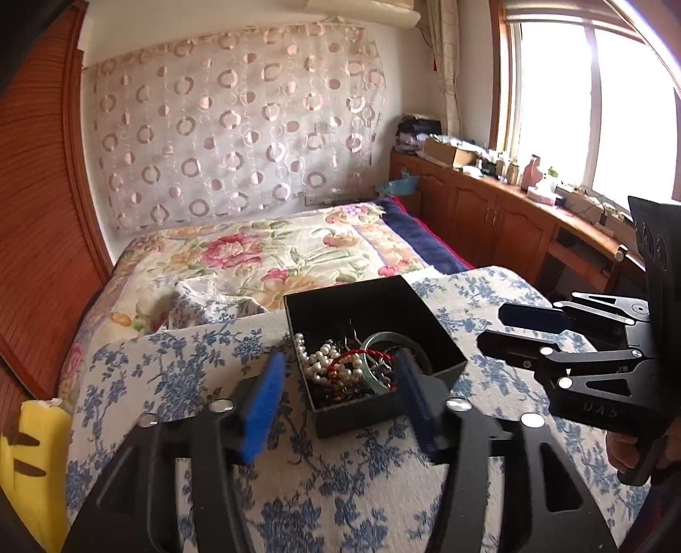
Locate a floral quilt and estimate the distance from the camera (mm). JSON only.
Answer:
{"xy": [255, 251], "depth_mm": 1031}

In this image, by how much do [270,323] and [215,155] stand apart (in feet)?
5.946

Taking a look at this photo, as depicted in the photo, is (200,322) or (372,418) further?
(200,322)

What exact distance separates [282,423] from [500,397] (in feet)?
0.707

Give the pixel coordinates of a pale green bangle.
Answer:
(385,336)

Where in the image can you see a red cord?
(357, 351)

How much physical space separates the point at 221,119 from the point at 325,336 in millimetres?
1886

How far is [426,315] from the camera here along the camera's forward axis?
0.788 ft

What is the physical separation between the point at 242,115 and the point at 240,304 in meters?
1.538

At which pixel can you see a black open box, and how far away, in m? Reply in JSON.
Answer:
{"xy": [382, 297], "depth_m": 0.282}

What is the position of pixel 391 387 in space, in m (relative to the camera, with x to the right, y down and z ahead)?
(0.042, 0.080, 0.203)

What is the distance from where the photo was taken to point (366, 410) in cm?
17.6

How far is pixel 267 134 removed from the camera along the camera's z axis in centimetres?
162.1

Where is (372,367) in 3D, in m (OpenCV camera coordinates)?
(0.027, 0.065, 0.212)

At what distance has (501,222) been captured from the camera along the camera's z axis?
122.9 centimetres

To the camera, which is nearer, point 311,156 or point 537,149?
point 537,149

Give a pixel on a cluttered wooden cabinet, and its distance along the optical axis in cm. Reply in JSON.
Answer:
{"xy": [489, 204], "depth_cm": 127.3}

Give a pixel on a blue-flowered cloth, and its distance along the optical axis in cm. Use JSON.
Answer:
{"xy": [213, 361], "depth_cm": 25.3}

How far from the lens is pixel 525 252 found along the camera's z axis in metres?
1.116

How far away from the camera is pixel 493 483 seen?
146mm

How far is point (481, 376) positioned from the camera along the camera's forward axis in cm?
23.9

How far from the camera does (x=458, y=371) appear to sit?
19.1cm

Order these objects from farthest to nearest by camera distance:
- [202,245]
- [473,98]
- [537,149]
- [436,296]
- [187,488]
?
[473,98], [537,149], [202,245], [436,296], [187,488]
